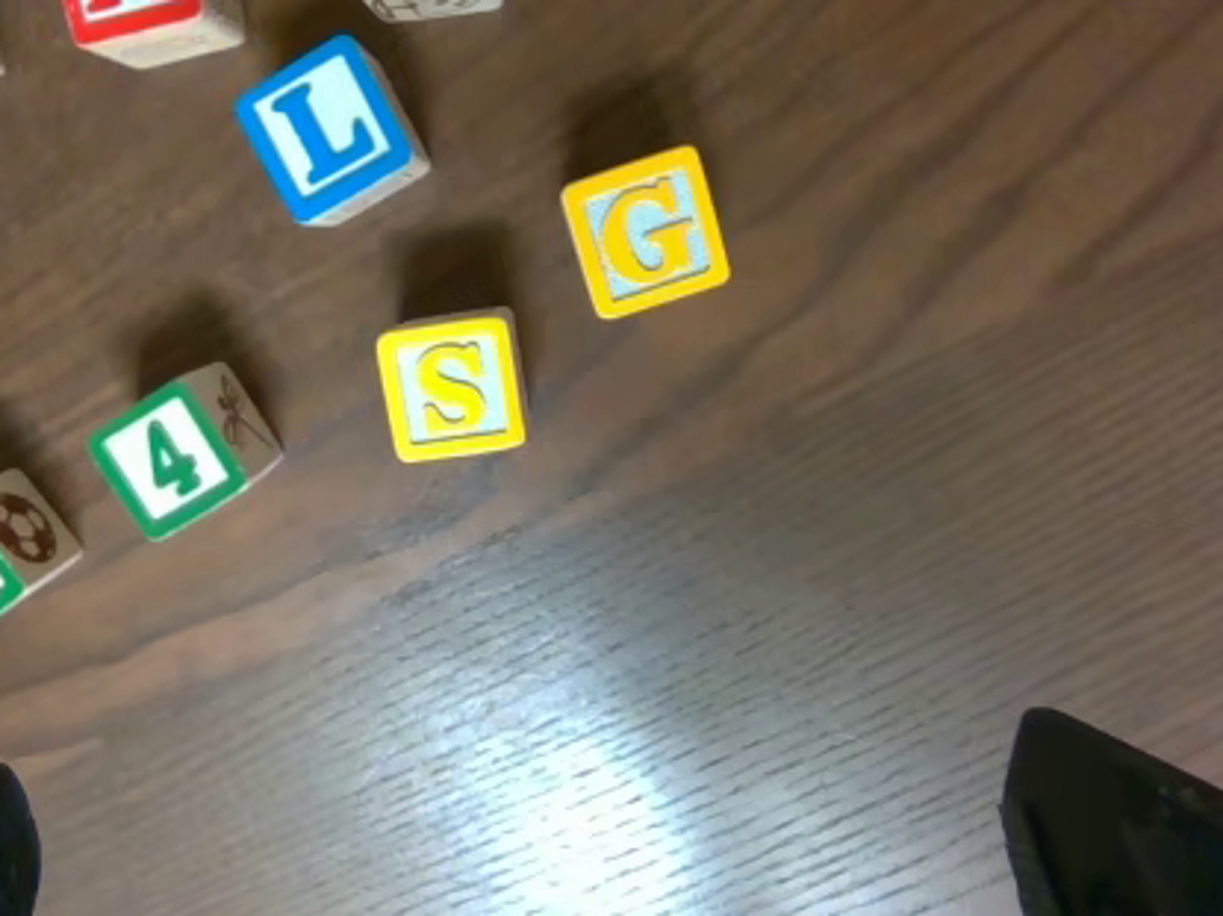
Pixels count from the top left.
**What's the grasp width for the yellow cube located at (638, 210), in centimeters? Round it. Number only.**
3

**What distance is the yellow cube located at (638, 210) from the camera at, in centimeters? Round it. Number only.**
20

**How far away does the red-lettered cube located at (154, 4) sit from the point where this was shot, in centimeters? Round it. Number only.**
20

